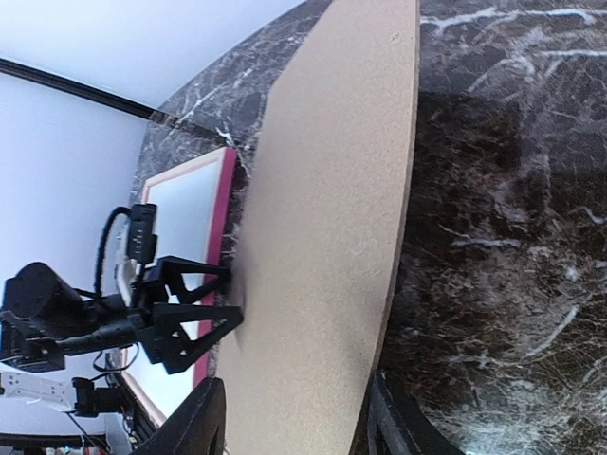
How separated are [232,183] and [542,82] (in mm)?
359

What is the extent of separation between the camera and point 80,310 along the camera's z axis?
0.841 ft

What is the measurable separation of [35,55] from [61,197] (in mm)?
389

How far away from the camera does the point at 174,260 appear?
353 millimetres

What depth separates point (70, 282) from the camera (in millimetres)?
727

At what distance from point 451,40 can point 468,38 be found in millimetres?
15

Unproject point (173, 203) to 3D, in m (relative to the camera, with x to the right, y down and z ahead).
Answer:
(-0.213, -0.043, 0.541)

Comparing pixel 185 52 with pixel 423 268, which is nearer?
pixel 423 268

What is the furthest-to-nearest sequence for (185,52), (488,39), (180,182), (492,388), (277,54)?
(185,52), (180,182), (277,54), (488,39), (492,388)

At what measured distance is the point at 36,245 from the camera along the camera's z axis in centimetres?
66.2

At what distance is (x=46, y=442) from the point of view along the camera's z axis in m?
0.600

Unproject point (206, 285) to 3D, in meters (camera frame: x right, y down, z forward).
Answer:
(-0.105, 0.068, 0.372)

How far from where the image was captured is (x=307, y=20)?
0.376 m

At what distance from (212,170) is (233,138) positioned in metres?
0.053

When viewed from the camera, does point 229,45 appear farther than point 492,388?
Yes

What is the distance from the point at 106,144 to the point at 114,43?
33.9cm

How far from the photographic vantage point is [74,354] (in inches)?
10.73

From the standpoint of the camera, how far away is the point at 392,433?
0.069m

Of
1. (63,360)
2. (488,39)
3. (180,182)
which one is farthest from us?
(180,182)

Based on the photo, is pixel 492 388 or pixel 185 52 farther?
pixel 185 52

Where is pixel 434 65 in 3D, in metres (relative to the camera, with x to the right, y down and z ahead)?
(0.118, -0.136, 0.232)

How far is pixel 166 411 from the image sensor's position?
434mm

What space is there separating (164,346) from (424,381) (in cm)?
21.2
